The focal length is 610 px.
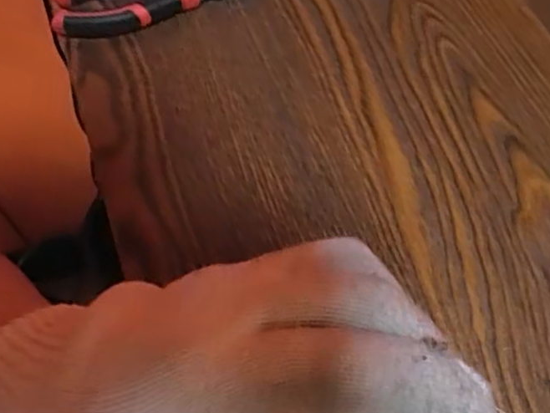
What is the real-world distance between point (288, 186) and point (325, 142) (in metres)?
0.038

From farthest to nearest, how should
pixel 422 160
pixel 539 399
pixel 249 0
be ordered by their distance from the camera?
pixel 249 0
pixel 422 160
pixel 539 399

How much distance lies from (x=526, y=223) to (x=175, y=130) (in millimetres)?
220

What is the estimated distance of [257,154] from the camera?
1.228 feet

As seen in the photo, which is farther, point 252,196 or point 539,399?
point 252,196

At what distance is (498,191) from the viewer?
1.156ft

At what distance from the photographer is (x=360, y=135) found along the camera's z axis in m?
0.379

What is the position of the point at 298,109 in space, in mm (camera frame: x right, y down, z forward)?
(16, -63, 394)

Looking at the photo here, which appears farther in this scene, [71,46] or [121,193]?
[71,46]

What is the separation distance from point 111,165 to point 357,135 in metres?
0.149

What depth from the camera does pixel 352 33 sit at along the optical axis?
1.409 ft

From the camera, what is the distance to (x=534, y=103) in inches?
15.09

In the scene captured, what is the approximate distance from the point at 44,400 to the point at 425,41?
1.085 ft

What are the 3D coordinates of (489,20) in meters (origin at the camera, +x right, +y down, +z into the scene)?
(0.150, -0.130, 0.414)

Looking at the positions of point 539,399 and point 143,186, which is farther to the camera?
point 143,186

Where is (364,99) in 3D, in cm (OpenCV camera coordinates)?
(5.9, -7.0, 39.4)

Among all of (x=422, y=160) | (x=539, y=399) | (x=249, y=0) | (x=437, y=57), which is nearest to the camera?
(x=539, y=399)

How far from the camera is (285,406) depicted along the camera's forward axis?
15.5 centimetres

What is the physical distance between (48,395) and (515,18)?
1.247 ft

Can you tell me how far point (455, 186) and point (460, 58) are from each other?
10.1cm

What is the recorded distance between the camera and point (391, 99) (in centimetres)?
39.4

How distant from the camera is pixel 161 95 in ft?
1.337

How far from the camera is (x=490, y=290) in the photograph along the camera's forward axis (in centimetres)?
31.1
